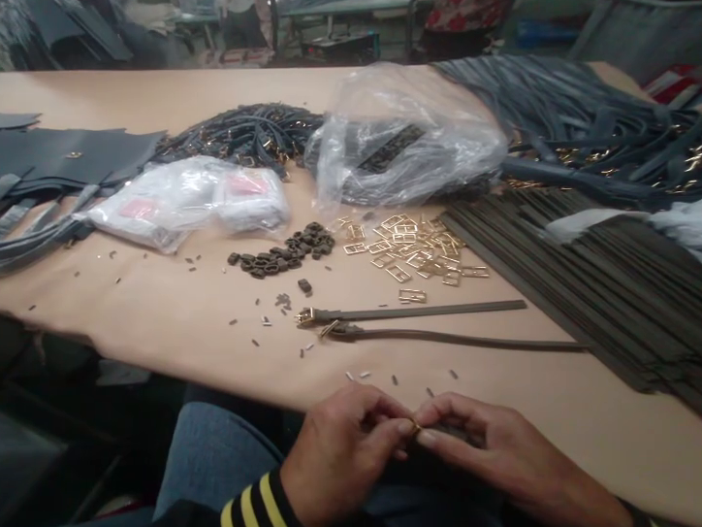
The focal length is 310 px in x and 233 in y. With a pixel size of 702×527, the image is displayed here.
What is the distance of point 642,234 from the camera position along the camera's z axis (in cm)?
44.0

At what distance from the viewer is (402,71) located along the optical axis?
0.369 metres

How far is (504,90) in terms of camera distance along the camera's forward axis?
30.06 inches

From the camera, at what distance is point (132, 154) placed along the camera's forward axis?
58.9 centimetres

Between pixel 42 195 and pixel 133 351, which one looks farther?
pixel 42 195

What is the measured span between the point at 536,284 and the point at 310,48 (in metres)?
2.477

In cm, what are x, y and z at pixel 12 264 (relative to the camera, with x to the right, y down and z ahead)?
(-49.4, 0.6, 35.3)

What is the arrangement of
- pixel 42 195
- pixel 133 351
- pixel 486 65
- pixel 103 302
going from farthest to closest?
pixel 486 65
pixel 42 195
pixel 103 302
pixel 133 351

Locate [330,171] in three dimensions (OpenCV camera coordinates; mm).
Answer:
(-32, -186, 456)

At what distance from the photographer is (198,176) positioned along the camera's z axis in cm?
41.6

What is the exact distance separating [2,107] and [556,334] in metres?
2.132

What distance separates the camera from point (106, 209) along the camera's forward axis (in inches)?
16.19

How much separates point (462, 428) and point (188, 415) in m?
0.276

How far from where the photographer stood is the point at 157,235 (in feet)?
1.302

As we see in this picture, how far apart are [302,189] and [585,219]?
384 millimetres

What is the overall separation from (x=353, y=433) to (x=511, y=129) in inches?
30.13

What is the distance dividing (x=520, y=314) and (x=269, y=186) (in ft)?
1.309

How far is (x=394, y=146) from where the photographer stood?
20.82 inches

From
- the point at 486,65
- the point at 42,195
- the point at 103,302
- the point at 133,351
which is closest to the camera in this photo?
the point at 133,351

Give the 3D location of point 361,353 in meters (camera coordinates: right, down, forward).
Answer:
(0.007, 0.123, 0.345)

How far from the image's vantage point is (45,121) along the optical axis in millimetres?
1012

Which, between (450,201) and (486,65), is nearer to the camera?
(450,201)
